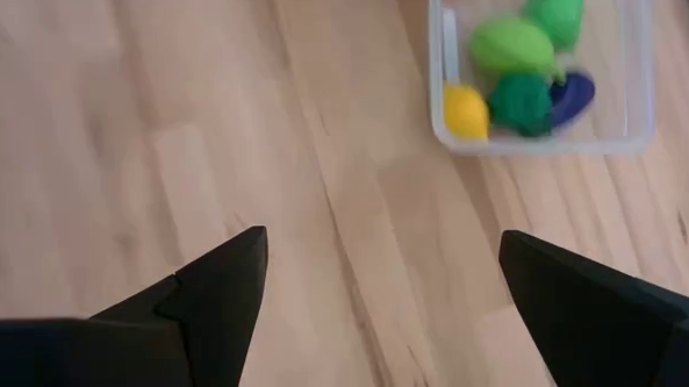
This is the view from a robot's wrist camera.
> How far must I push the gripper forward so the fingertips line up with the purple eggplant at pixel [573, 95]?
22.7 cm.
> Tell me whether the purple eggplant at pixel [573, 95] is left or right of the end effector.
Right.
